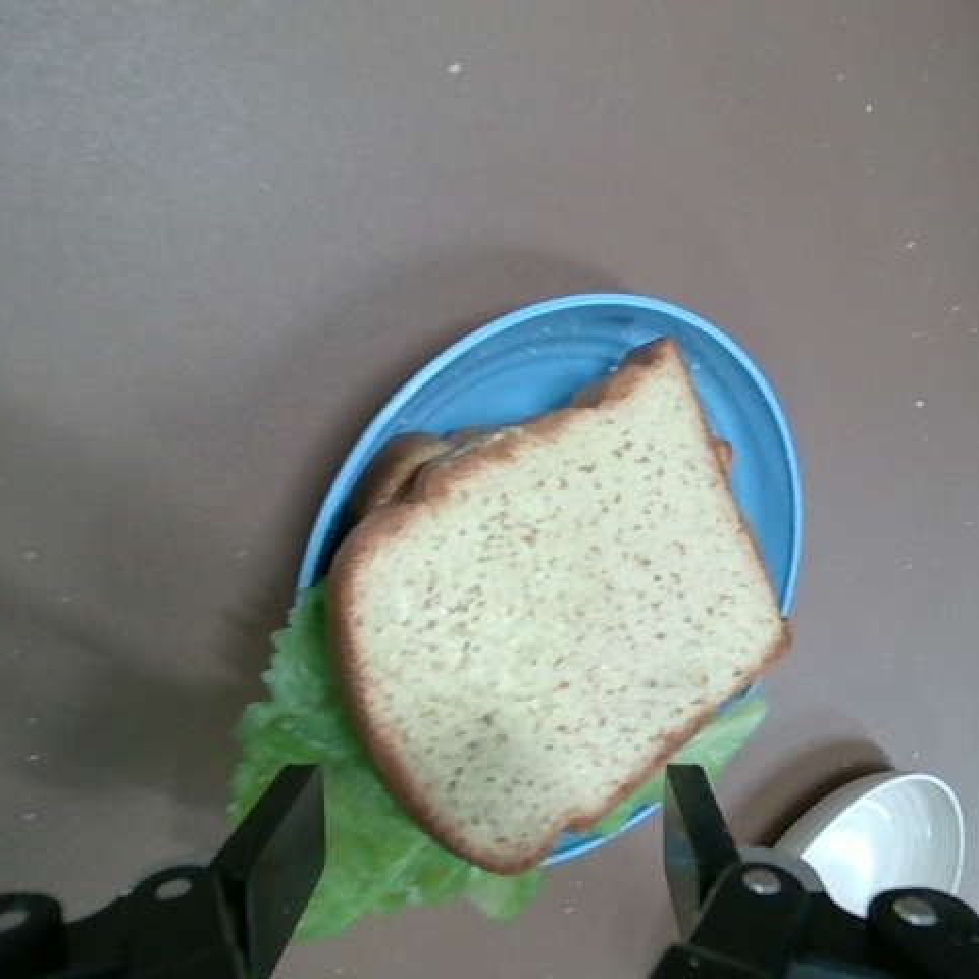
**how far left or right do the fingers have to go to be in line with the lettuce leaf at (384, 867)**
3.2 cm to the left, approximately.

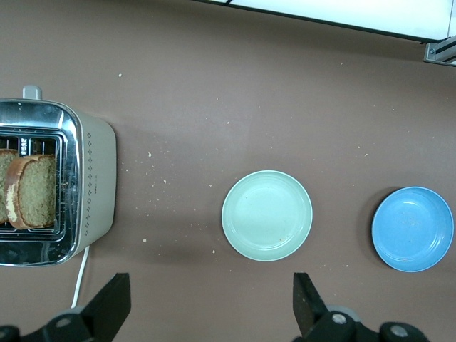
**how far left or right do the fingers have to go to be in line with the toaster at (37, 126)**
26.9 cm to the left, approximately.

